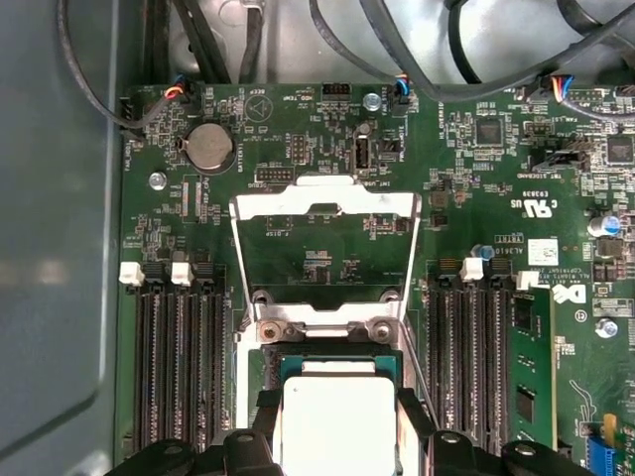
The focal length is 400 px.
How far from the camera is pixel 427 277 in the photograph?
6.66 inches

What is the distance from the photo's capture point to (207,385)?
6.55 inches

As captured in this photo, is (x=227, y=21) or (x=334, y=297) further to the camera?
(x=227, y=21)

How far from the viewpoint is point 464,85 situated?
172mm

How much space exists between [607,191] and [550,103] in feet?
0.152

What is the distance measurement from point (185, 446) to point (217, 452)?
0.034 ft

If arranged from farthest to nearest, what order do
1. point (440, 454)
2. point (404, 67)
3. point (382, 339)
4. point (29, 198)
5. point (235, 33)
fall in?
point (235, 33), point (382, 339), point (404, 67), point (29, 198), point (440, 454)

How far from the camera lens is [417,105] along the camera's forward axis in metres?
0.174

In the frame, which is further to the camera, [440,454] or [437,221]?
[437,221]

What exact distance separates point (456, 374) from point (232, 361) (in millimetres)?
95

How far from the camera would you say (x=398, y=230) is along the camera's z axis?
171 mm

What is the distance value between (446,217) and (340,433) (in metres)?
0.098

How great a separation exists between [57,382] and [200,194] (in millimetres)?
88

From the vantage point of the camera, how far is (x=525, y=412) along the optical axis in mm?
150

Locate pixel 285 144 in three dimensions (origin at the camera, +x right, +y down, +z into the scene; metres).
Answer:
(-0.013, -0.043, 0.174)

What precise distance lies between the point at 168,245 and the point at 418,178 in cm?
11.3

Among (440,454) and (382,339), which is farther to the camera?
(382,339)

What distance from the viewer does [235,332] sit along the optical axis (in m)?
0.167

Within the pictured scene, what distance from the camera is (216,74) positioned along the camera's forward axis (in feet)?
0.609

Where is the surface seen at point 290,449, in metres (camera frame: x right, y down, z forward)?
(-0.010, 0.079, 0.148)

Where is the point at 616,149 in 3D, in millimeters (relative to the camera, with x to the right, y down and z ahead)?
(133, -41, 172)

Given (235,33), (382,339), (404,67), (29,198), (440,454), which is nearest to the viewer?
(440,454)

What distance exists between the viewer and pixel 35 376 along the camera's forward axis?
12.5cm
